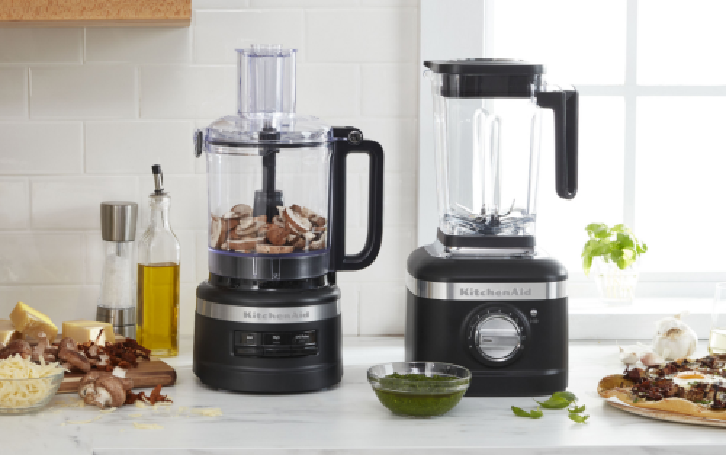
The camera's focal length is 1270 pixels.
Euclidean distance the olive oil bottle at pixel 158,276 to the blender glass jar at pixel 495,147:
0.5 metres
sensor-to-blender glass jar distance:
1.6 metres
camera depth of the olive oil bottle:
1.7 metres
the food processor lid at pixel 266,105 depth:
1.6 metres
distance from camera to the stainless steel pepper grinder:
1.7 metres
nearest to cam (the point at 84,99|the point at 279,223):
the point at 279,223
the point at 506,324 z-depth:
1.5 metres
